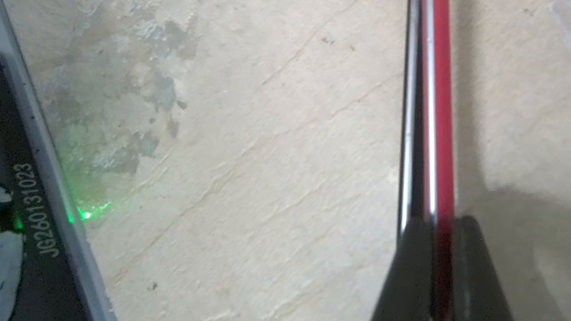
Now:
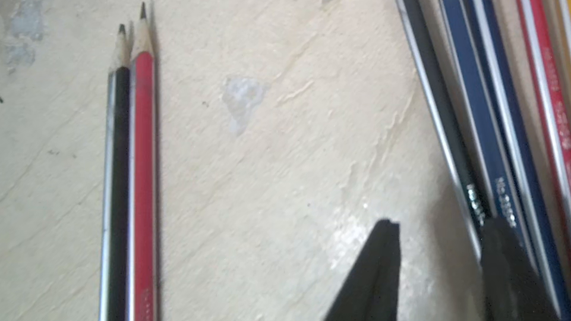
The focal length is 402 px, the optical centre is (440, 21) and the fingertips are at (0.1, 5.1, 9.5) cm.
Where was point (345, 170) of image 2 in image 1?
out of view
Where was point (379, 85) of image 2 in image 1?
out of view
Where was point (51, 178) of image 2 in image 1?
[325, 67]
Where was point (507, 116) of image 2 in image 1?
out of view
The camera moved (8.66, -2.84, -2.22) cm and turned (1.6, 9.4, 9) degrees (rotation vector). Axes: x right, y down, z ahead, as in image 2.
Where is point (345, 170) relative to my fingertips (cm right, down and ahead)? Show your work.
In image 1: out of view, so can't triangulate
Depth ≈ 12.2 cm
Right of the camera ≈ -2.9 cm
Down from the camera ≈ 4.2 cm
From the fingertips = (right, down, depth) - fingertips = (-2.9, 4.2, 12.2) - (0.1, 5.1, 9.5) = (-3.0, -0.9, 2.7) cm
Between the fingers? no
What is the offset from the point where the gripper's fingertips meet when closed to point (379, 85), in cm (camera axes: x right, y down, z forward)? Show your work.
In image 1: out of view, so can't triangulate
Depth ≈ 12.5 cm
Right of the camera = (x - centre x) * depth / focal length = (379 - 440) * 12.5 / 402 = -1.9 cm
Down from the camera = (y - centre y) * depth / focal length = (85 - 21) * 12.5 / 402 = 2.0 cm
From the fingertips = (right, down, depth) - fingertips = (-1.9, 2.0, 12.5) - (0.1, 5.1, 9.5) = (-2.0, -3.1, 3.0) cm
Between the fingers? no
